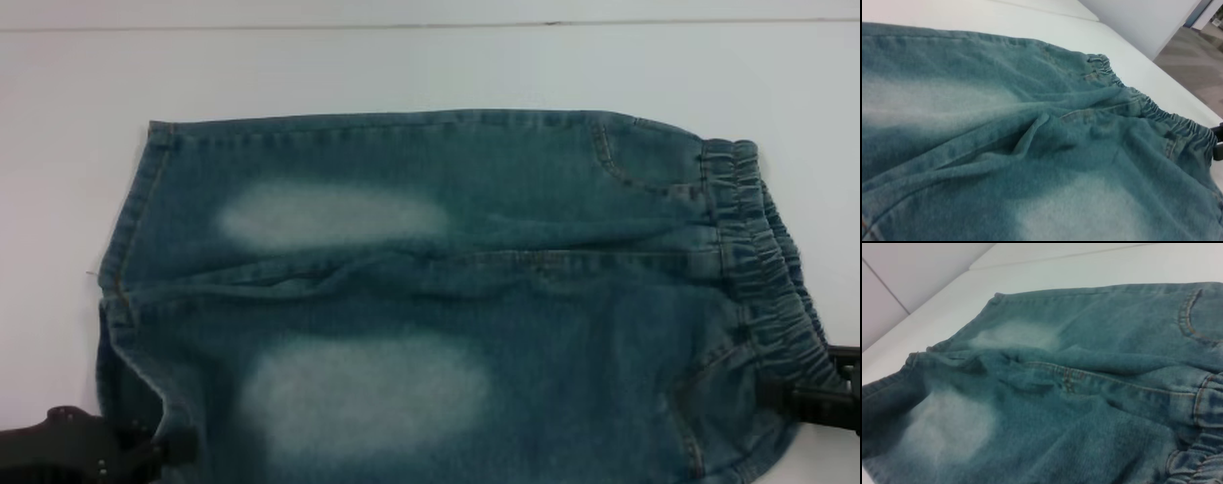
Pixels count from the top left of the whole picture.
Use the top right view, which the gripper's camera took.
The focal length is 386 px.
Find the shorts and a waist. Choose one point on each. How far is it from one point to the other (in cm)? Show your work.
Shorts: pixel (1020, 166), depth ≈ 31.3 cm
Waist: pixel (1147, 106), depth ≈ 54.2 cm
Gap in the image plane ≈ 18.3 cm
Depth gap = 54.2 - 31.3 = 22.9 cm
Straight-line distance = √(gap in the image plane² + depth gap²) = √(18.3² + 22.9²) = 29.3 cm
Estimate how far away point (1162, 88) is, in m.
0.77
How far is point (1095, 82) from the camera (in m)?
0.55
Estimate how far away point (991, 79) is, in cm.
40.5
